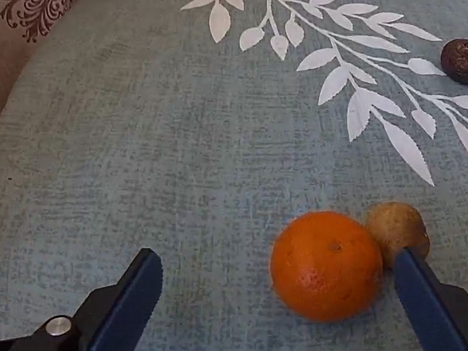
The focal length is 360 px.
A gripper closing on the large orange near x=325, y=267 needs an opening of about 38mm.
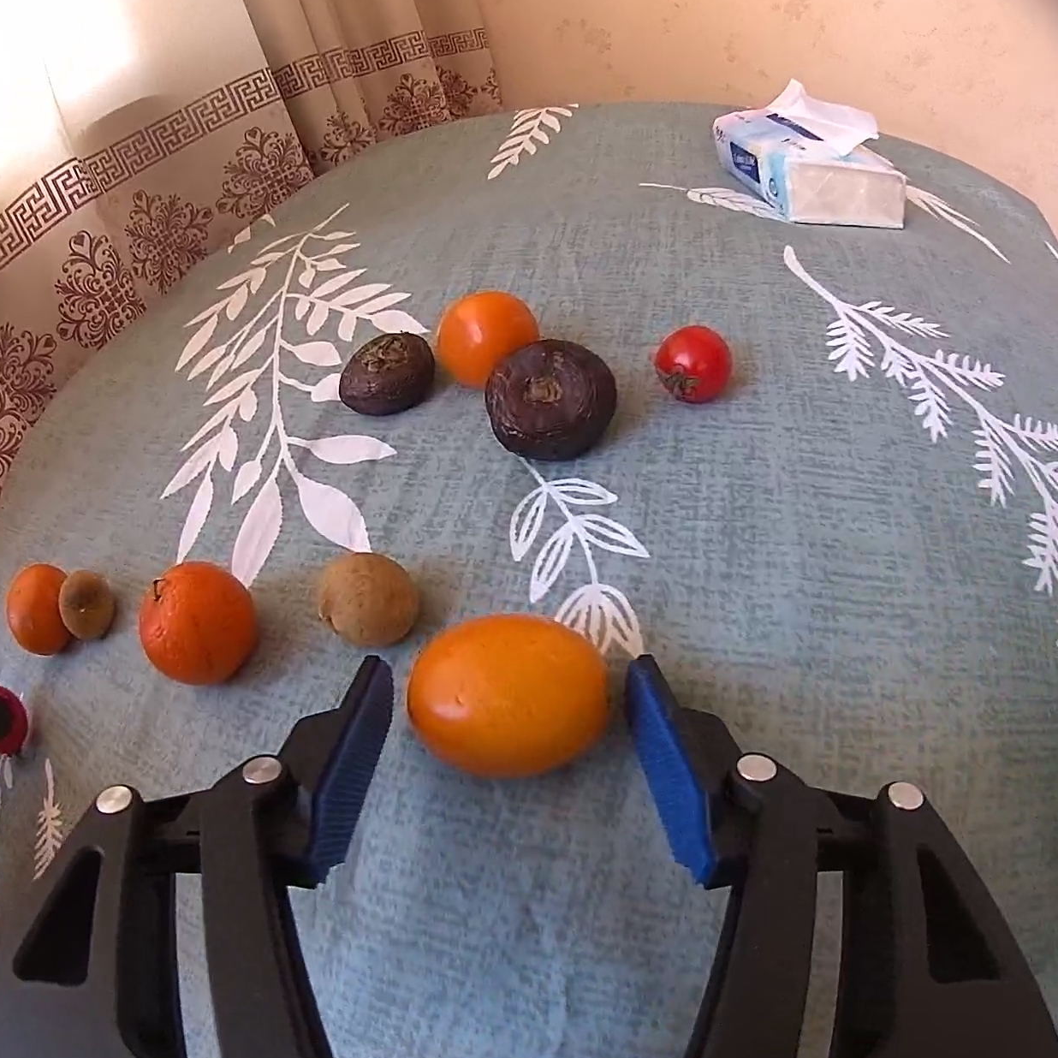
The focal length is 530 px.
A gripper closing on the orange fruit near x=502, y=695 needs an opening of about 42mm.
